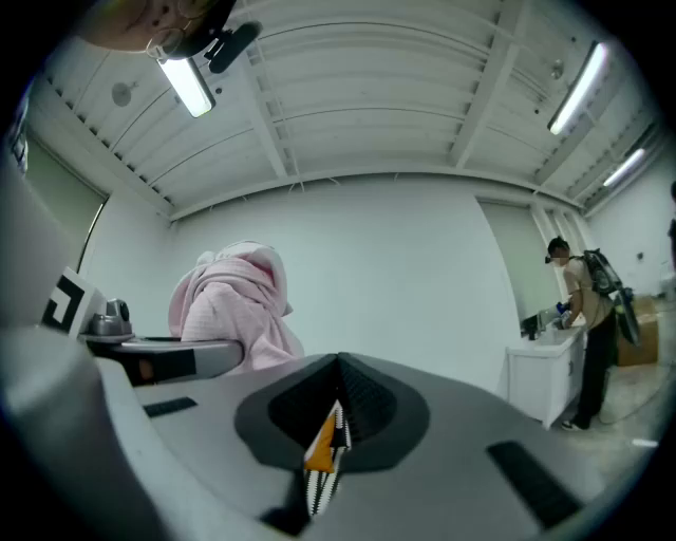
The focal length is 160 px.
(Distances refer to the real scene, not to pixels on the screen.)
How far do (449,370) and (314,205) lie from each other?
180.9 cm

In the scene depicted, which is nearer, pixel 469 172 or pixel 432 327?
pixel 432 327

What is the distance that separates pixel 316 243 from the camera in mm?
1322

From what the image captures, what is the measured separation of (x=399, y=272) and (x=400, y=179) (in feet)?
3.423

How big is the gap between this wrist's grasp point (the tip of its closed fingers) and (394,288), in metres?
1.143

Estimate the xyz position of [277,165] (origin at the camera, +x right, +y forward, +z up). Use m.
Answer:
(-0.545, 1.204, 0.936)

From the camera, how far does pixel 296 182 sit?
1.410 m

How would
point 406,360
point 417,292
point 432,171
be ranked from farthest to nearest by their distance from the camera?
point 432,171 → point 417,292 → point 406,360

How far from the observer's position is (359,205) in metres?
1.408

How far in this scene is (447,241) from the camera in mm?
1248

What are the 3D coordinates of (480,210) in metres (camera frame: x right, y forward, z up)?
(1.533, 1.330, 0.657)

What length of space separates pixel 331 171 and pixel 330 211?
392mm

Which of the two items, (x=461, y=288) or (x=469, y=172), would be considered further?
(x=469, y=172)

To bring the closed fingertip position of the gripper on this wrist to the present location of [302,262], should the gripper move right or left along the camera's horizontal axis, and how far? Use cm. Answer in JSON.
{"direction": "left", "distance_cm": 29.0}

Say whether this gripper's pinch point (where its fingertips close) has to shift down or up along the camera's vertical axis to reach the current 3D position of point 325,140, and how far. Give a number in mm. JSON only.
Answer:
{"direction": "up", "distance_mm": 1234}

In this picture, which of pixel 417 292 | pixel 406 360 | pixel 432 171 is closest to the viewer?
pixel 406 360

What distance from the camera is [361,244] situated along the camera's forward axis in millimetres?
1290

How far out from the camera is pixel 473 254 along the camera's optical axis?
1.196 meters

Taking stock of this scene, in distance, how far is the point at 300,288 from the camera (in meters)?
1.217

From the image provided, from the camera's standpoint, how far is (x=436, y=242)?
1253 mm

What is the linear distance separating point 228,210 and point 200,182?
1.558ft

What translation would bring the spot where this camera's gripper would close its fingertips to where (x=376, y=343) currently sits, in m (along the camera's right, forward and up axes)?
(0.274, 0.948, -0.463)

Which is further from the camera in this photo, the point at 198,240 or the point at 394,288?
the point at 198,240

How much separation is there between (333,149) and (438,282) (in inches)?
59.48

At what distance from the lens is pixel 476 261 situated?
46.21 inches

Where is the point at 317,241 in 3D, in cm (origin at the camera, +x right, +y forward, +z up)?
(-18.2, 132.7, 25.2)

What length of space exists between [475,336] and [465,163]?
5.791 ft
